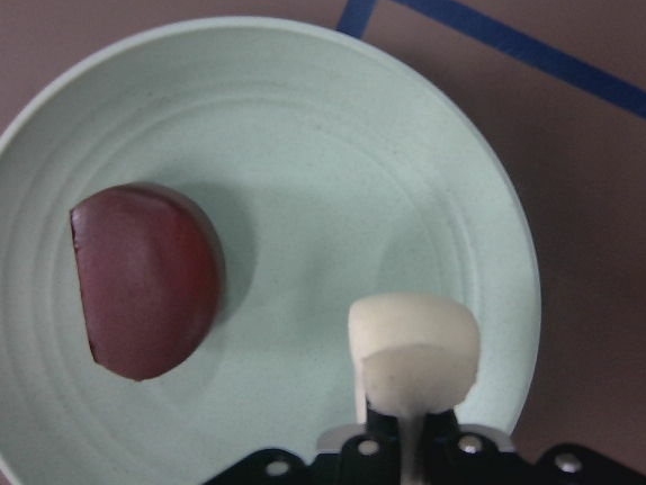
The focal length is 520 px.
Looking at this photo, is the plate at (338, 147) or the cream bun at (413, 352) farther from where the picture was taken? The plate
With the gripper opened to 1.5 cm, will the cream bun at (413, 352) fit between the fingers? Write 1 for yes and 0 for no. 0
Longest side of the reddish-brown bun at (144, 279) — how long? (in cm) Around 6.5 cm
